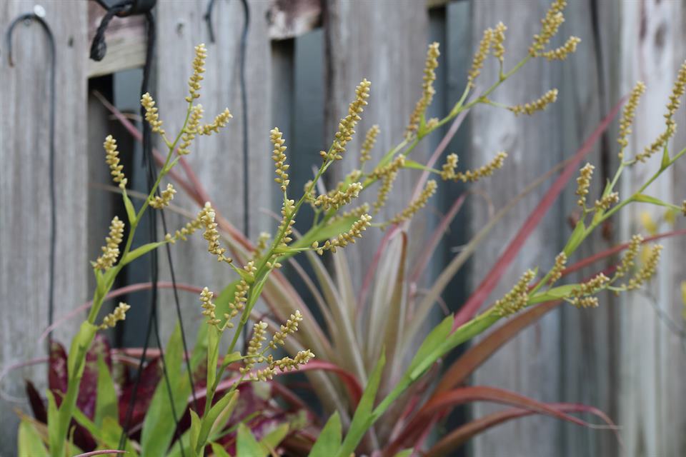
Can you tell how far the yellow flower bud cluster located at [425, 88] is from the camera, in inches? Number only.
35.9
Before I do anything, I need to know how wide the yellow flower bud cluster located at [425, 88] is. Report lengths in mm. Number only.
12
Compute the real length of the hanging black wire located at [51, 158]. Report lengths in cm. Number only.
34.2
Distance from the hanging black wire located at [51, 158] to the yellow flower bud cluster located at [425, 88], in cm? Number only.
42.5
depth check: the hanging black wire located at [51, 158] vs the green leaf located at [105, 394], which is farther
hanging black wire
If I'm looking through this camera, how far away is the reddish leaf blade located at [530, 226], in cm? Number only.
109.2
